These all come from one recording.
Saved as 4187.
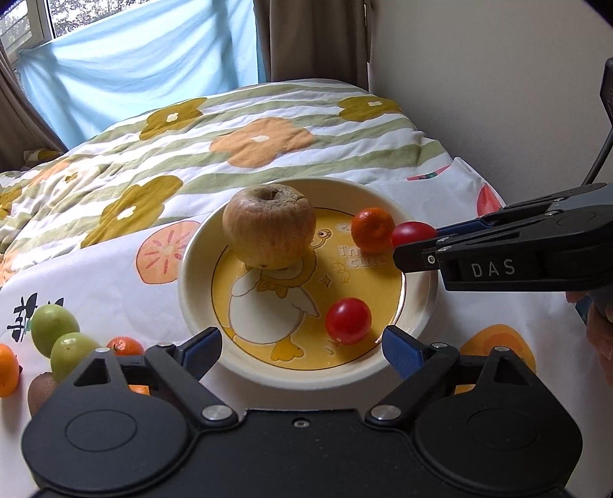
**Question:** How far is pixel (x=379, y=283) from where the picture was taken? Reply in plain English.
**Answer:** The depth of pixel (x=379, y=283) is 8.9 inches.

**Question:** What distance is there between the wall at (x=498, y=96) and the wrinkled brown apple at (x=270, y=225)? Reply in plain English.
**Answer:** The wrinkled brown apple at (x=270, y=225) lies at a distance from the wall at (x=498, y=96) of about 31.5 inches.

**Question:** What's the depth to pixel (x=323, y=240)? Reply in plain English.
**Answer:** Pixel (x=323, y=240) appears at a camera distance of 10.2 inches.

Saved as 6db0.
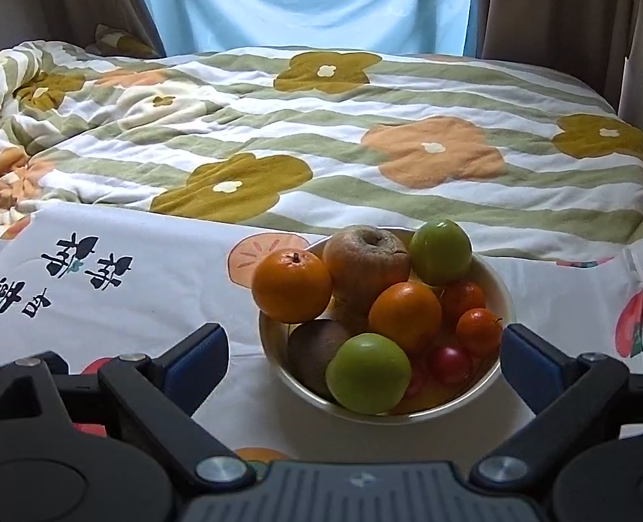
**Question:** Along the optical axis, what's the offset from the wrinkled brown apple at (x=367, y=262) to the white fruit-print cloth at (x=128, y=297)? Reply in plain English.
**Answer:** Along the optical axis, the white fruit-print cloth at (x=128, y=297) lies beyond the wrinkled brown apple at (x=367, y=262) by 3.1 inches.

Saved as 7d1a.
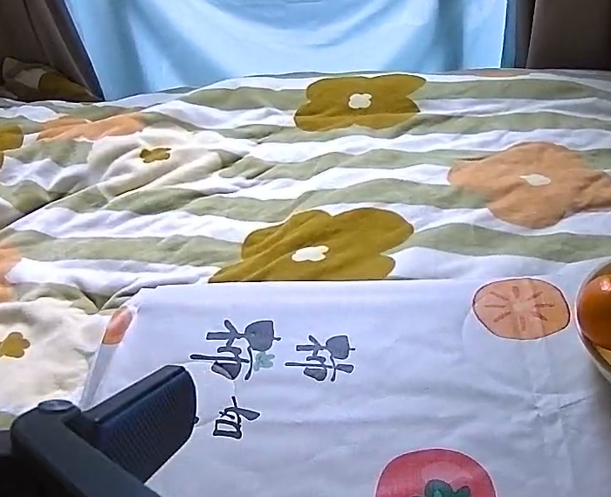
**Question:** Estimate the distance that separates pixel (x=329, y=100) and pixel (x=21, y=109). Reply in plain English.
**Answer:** The 3D distance between pixel (x=329, y=100) and pixel (x=21, y=109) comes to 29.7 inches.

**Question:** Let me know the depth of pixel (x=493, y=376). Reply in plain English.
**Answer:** The distance between the lens and pixel (x=493, y=376) is 18.3 inches.

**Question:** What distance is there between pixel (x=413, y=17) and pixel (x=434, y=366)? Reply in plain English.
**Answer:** The estimated distance from pixel (x=434, y=366) to pixel (x=413, y=17) is 55.8 inches.

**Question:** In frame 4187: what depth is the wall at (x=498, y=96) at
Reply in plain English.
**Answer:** From where the picture was taken, the wall at (x=498, y=96) is about 21.4 inches away.

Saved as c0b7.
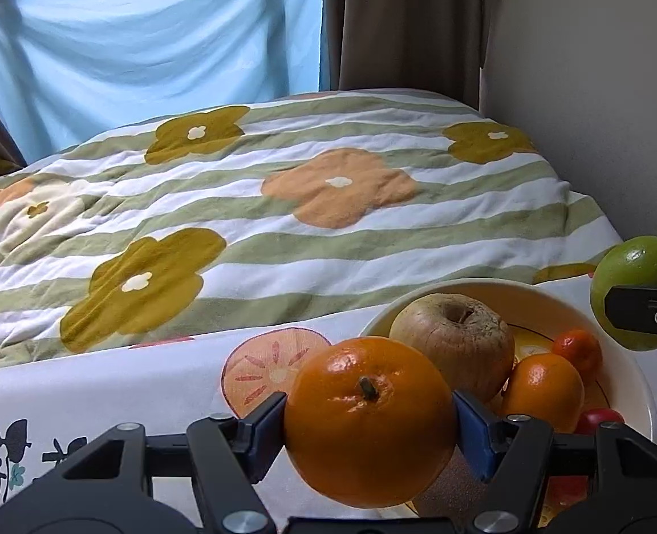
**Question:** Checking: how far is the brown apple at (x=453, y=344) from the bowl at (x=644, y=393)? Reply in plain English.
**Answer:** Measured in 3D, the distance from the brown apple at (x=453, y=344) to the bowl at (x=644, y=393) is 5.5 inches.

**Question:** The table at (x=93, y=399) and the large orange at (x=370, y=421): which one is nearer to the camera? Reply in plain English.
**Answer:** Comparing how far the table at (x=93, y=399) and the large orange at (x=370, y=421) are from the camera, the nearer is the large orange.

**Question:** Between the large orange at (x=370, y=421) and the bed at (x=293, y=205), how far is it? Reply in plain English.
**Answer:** Straight-line distance, the bed at (x=293, y=205) to the large orange at (x=370, y=421): 26.3 inches.

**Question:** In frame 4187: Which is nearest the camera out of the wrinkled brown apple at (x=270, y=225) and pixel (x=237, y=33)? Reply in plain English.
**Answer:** Of pixel (x=237, y=33) and the wrinkled brown apple at (x=270, y=225), the one nearer the lens is the wrinkled brown apple at (x=270, y=225).

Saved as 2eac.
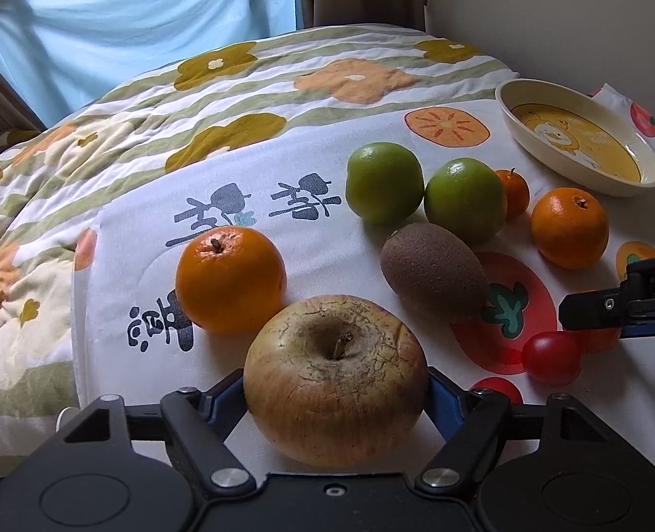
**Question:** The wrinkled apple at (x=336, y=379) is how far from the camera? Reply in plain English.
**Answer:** From the look of it, the wrinkled apple at (x=336, y=379) is 4.3 inches from the camera.

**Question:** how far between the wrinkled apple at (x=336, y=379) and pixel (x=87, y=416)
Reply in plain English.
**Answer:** Going straight from the wrinkled apple at (x=336, y=379) to pixel (x=87, y=416) covers 3.0 inches.

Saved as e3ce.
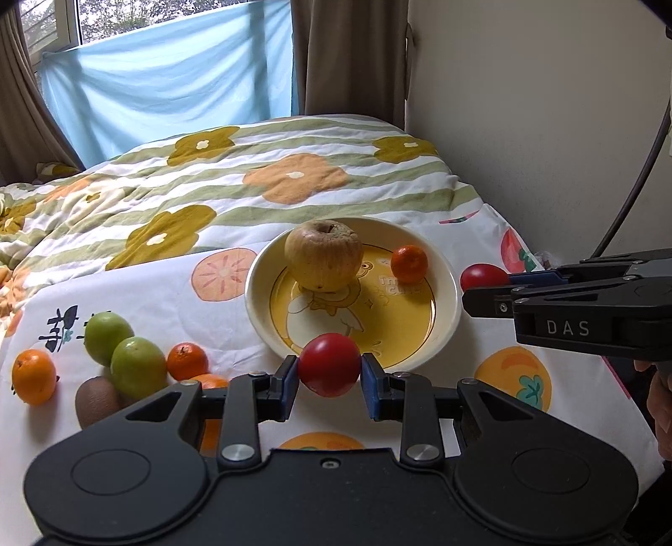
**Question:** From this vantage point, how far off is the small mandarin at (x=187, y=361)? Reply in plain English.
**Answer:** The camera is separated from the small mandarin at (x=187, y=361) by 9.3 inches.

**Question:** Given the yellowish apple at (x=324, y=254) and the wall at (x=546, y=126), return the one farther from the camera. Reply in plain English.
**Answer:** Between the yellowish apple at (x=324, y=254) and the wall at (x=546, y=126), the more distant from the lens is the wall.

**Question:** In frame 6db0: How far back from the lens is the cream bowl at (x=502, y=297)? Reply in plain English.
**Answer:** The cream bowl at (x=502, y=297) lies at roughly 14.5 inches from the camera.

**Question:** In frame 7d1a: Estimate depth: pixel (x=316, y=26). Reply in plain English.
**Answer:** The depth of pixel (x=316, y=26) is 67.2 inches.

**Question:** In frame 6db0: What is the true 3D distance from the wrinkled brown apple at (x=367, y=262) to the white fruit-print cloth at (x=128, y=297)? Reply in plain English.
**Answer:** The real-world distance between the wrinkled brown apple at (x=367, y=262) and the white fruit-print cloth at (x=128, y=297) is approximately 9.5 inches.

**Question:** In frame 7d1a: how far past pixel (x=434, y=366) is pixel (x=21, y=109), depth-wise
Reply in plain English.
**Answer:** From the camera, pixel (x=21, y=109) is more distant than pixel (x=434, y=366) by 38.4 inches.

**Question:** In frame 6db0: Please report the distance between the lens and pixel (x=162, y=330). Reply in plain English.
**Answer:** Pixel (x=162, y=330) sits 16.2 inches from the camera.

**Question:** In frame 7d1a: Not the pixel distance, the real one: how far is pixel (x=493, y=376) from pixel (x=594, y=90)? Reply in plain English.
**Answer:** The 3D distance between pixel (x=493, y=376) and pixel (x=594, y=90) comes to 43.0 inches.

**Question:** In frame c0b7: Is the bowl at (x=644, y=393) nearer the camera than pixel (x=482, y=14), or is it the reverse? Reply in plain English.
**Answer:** Out of the bowl at (x=644, y=393) and pixel (x=482, y=14), closest to the camera is the bowl at (x=644, y=393).

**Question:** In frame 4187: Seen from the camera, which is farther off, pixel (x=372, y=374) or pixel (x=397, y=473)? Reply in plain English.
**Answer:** Comparing pixel (x=372, y=374) with pixel (x=397, y=473), the object at greater depth is pixel (x=372, y=374).

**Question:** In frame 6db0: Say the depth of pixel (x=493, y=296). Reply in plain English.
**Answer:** The scene depth at pixel (x=493, y=296) is 14.7 inches.

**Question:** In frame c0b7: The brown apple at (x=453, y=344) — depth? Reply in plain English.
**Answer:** Looking through the camera, the brown apple at (x=453, y=344) is about 8.2 inches away.

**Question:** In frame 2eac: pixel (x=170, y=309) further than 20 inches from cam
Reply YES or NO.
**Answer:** NO

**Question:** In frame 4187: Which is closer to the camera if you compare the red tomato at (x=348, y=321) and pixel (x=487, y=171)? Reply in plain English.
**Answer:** From the camera's viewpoint, the closer of the red tomato at (x=348, y=321) and pixel (x=487, y=171) is the red tomato at (x=348, y=321).

